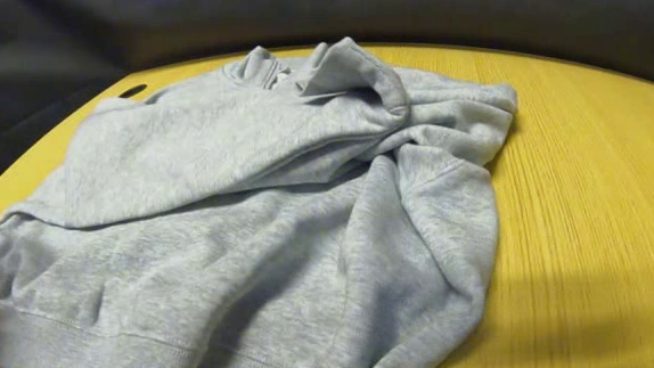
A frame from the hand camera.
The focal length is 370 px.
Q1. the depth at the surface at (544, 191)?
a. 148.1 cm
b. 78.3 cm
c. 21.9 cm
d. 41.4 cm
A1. c. 21.9 cm

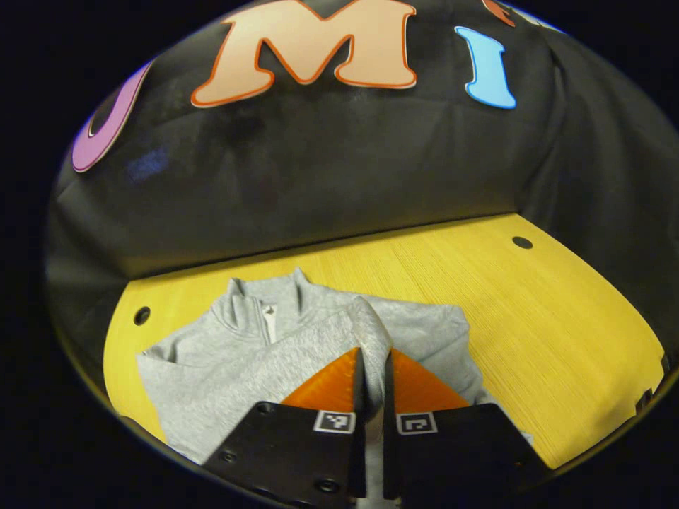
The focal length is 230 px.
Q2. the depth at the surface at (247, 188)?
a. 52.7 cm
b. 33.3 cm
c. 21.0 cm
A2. b. 33.3 cm

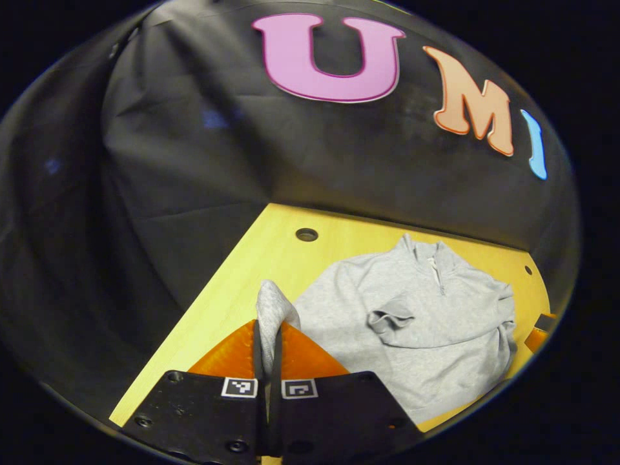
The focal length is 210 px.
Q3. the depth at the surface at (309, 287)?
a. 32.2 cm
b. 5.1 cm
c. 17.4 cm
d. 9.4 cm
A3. a. 32.2 cm

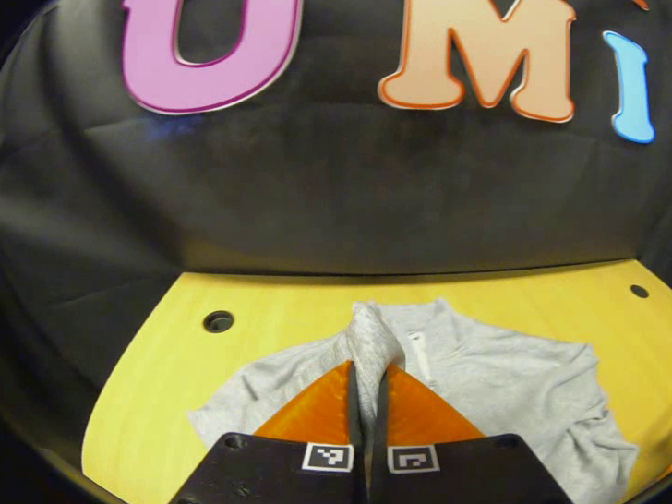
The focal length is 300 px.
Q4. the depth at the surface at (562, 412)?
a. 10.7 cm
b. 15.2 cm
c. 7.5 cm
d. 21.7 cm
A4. d. 21.7 cm

